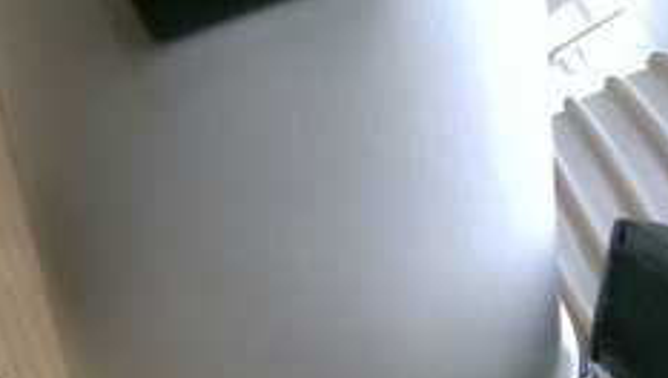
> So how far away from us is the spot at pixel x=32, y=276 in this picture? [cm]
Somewhere near 19.6 centimeters.
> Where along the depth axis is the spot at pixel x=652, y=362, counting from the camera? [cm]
7.8 centimeters, roughly.
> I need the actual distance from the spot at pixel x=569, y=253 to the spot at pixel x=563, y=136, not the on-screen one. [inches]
My estimate is 1.5 inches.
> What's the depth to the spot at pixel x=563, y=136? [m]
The spot at pixel x=563, y=136 sits about 0.210 meters away.
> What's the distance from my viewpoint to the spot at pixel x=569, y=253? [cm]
That's 19.7 centimeters.
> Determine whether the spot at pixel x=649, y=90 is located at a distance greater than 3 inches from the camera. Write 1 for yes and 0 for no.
1
